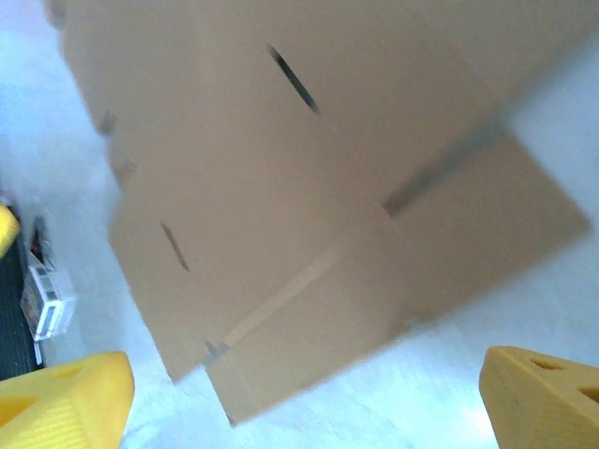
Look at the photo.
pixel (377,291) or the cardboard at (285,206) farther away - The cardboard at (285,206).
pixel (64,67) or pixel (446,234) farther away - Pixel (64,67).
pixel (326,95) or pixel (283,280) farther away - Pixel (283,280).
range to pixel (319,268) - 200 mm.
